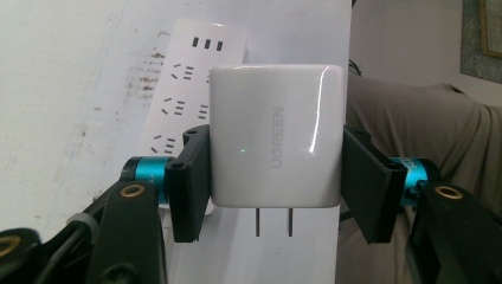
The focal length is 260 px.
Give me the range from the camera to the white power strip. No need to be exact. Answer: Estimated at 27 cm.
